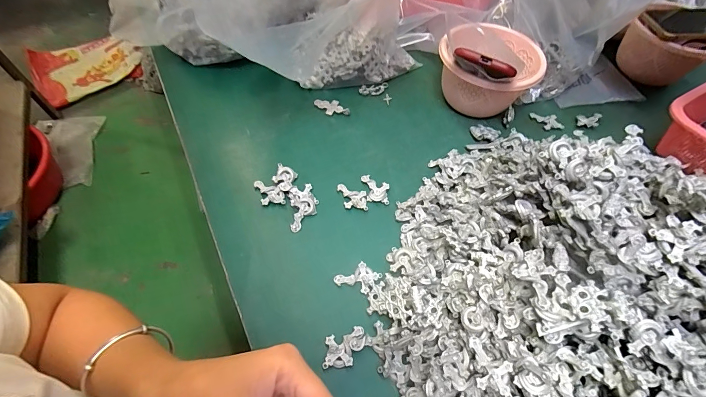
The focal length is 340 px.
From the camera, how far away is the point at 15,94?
127.0 centimetres

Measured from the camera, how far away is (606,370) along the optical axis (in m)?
0.262

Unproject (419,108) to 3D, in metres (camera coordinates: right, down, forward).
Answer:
(0.108, -0.146, 0.549)

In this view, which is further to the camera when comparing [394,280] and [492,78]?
[492,78]

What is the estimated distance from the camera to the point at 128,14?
0.604 m

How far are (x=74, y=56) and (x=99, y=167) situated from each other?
2.593 ft

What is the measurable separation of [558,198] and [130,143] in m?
1.566

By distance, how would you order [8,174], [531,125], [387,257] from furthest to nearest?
[8,174] > [531,125] > [387,257]

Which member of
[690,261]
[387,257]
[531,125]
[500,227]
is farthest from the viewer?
[531,125]

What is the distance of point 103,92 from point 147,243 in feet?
2.902

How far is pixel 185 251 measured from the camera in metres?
1.176

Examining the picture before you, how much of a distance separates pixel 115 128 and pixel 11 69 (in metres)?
0.353

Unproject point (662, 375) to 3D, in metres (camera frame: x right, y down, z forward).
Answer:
(0.233, 0.133, 0.255)

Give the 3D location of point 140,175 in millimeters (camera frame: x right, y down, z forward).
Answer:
(-830, -91, 1320)

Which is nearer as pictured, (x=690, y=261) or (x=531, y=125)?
(x=690, y=261)

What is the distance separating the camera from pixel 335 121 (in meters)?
0.519

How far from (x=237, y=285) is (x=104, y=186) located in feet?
4.136

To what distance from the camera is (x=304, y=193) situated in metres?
0.428

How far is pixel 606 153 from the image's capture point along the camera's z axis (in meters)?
0.308

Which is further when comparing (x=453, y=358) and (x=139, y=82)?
(x=139, y=82)

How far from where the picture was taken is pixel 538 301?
28.1 centimetres

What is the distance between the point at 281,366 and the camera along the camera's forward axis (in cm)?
19.6

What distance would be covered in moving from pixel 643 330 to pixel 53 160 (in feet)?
5.489
